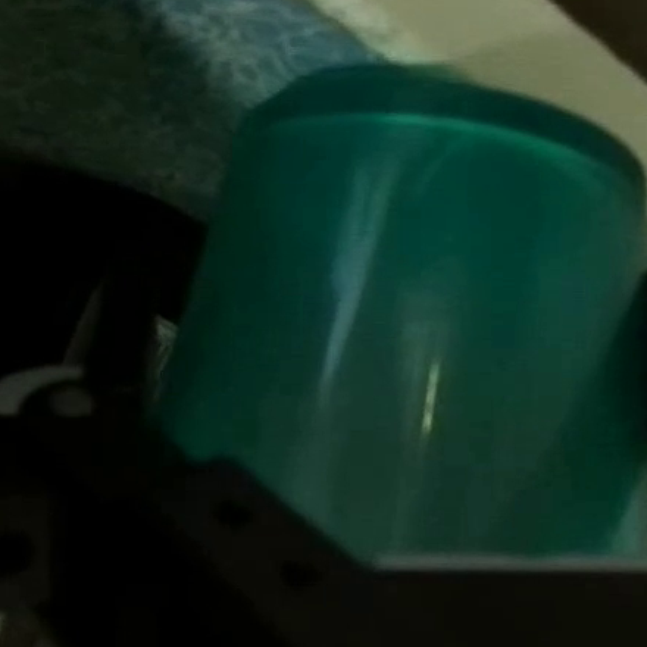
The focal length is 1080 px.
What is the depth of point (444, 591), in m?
0.092
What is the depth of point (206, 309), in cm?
15.8
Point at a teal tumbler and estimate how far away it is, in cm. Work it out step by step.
Location: (410, 355)
Edge pixels: (184, 316), (638, 308)
Apparent size = √((638 − 184)² + (316 − 308)²) = 454 px
Physical size ≈ 6.4 cm
Distance from the camera = focal length × physical size / apparent size = 1080 × 6.4 / 454 = 15.2 cm
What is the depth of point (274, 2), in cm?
14.4
